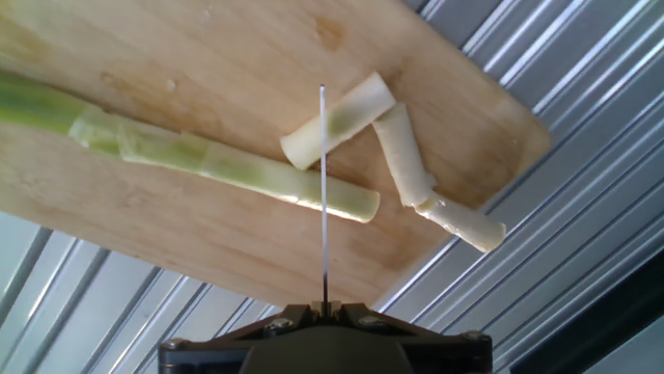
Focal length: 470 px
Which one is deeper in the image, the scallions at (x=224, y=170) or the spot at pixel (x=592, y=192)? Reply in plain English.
The spot at pixel (x=592, y=192) is further.
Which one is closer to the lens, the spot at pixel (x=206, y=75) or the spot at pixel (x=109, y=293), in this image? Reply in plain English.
Closer: the spot at pixel (x=206, y=75)
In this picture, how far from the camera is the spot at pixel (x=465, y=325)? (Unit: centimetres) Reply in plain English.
47.3 cm, roughly.
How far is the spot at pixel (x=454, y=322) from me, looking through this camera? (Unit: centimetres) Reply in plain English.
Depth: 46.6 cm.
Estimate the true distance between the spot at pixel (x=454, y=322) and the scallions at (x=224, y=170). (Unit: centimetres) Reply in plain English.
They're about 30.1 cm apart.
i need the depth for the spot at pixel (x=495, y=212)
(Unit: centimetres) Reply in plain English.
Somewhere near 38.5 cm.
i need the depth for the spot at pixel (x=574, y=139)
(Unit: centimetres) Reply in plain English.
35.4 cm or so.
